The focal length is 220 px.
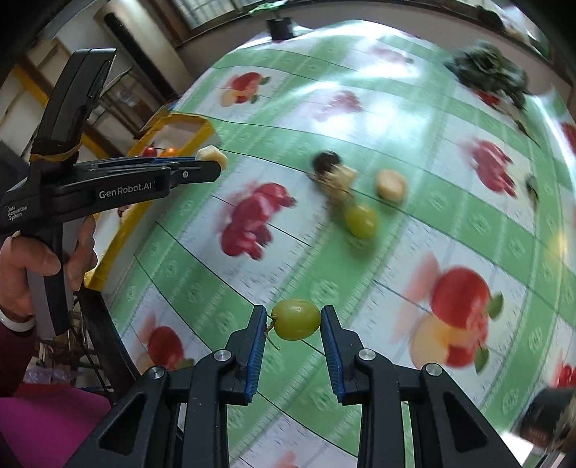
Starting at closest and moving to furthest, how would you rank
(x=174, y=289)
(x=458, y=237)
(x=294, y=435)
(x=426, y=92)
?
(x=294, y=435) < (x=458, y=237) < (x=174, y=289) < (x=426, y=92)

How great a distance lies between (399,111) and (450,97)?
0.389 ft

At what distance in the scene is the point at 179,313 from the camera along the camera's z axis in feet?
0.650

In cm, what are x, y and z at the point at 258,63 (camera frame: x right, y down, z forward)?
(-5.7, -33.3, 34.0)

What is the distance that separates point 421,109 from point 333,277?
0.256 m

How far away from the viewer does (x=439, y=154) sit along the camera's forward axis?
19.2 centimetres

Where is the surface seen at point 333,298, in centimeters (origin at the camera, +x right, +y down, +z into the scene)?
(3.5, 5.0, 16.5)

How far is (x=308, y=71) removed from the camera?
1.047 ft

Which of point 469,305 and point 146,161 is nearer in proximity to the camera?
point 469,305

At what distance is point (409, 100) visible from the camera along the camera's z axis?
243mm

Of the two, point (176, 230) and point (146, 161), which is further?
point (176, 230)

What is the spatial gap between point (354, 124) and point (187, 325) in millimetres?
289

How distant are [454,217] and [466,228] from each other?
1.5 centimetres

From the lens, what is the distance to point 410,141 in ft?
0.685

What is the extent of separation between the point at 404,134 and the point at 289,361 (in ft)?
0.853

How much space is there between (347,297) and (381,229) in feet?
0.211

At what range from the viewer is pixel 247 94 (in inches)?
13.11

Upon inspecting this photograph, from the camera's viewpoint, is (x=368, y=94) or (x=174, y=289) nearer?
(x=174, y=289)

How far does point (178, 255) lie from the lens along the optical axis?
232 millimetres

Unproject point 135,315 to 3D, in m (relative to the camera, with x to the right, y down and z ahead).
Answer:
(-0.188, 0.095, 0.215)

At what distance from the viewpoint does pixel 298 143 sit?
0.826 ft

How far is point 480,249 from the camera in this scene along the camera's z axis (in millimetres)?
141

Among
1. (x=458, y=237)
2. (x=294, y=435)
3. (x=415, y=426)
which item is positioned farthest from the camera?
(x=458, y=237)
